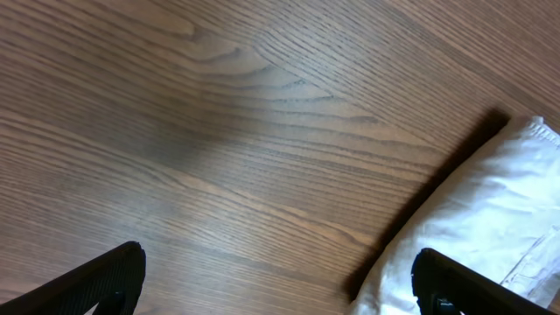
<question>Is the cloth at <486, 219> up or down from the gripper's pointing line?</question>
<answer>down</answer>
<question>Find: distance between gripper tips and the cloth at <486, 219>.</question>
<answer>30.1 centimeters</answer>
